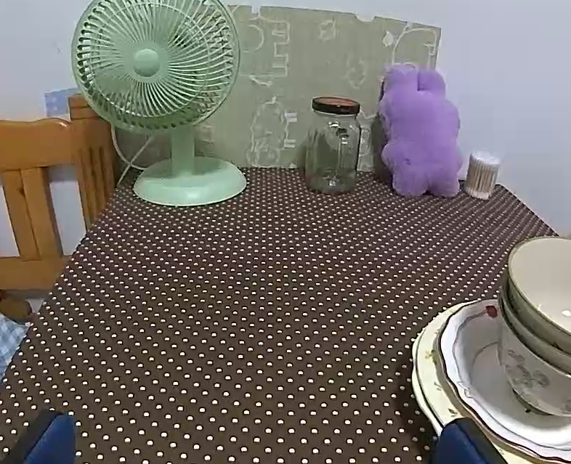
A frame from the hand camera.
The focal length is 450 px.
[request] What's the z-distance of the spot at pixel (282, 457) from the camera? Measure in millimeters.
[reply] 267 millimeters
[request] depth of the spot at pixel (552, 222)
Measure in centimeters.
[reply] 88.1 centimeters
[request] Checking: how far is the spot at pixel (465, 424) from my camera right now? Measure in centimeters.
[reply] 9.5 centimeters
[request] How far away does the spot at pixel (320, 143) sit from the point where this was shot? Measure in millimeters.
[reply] 639 millimeters
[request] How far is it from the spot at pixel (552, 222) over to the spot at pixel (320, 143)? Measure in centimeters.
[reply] 61.1 centimeters
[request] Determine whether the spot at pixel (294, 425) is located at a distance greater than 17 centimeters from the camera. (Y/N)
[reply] Y
